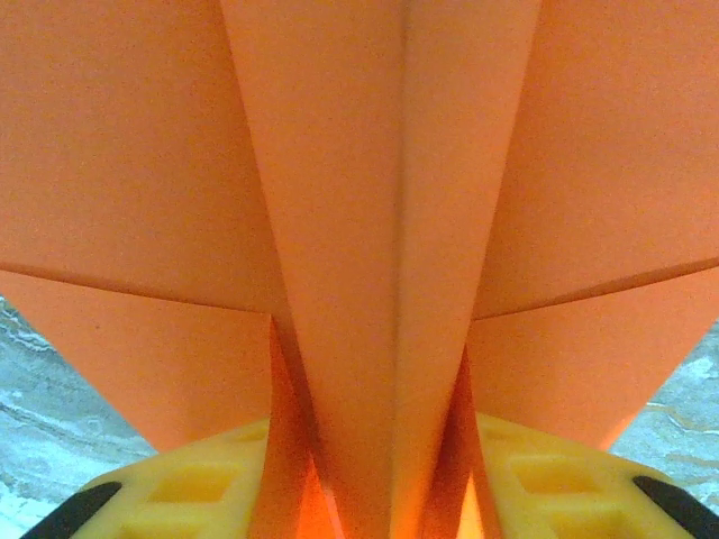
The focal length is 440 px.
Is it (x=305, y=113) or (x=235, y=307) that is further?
(x=235, y=307)

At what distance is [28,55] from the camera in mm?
71

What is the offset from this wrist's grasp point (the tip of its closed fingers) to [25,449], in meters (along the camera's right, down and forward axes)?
(-0.076, 0.004, 0.003)

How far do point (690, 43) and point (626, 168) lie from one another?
0.021 m

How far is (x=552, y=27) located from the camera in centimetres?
6.9

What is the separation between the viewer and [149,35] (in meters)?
0.070

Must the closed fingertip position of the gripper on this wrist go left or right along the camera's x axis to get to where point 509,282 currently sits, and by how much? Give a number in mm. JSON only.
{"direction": "right", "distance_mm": 26}

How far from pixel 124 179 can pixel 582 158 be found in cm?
8.1

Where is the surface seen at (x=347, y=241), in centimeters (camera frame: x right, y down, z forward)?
(-0.3, -0.4, 6.5)

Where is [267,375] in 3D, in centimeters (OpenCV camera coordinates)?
(-1.9, 2.0, 8.5)

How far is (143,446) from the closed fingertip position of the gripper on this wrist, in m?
0.050

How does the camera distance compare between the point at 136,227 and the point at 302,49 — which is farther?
the point at 136,227

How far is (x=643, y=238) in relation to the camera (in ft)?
0.263

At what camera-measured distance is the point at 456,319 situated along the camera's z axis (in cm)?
7.6

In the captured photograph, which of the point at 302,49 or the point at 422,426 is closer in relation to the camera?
the point at 302,49

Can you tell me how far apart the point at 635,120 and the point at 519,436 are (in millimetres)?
58

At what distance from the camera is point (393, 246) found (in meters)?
0.064

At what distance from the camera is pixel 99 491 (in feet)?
0.205

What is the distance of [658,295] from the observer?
83mm

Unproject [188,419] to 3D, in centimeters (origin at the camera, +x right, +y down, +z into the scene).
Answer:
(-3.6, 3.0, 8.8)

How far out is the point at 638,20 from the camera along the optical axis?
0.069m

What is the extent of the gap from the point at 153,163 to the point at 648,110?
8.5 cm

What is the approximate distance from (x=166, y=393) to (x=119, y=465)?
0.084 ft
